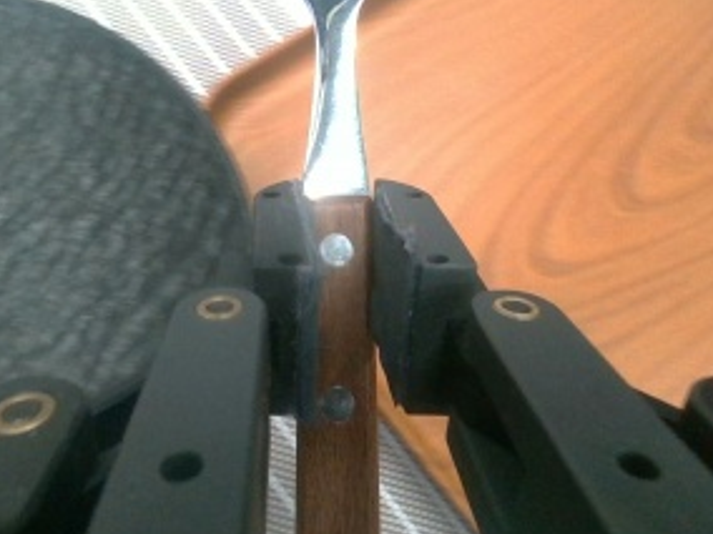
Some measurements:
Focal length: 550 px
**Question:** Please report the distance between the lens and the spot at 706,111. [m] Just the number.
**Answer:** 0.237

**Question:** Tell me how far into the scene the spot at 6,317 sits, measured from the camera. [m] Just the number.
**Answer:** 0.154

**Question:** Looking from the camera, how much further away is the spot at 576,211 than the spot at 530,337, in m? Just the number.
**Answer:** 0.136

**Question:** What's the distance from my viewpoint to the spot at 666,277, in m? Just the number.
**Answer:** 0.212

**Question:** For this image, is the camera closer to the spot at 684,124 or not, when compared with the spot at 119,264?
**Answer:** no

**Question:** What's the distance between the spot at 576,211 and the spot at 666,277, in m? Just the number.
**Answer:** 0.041

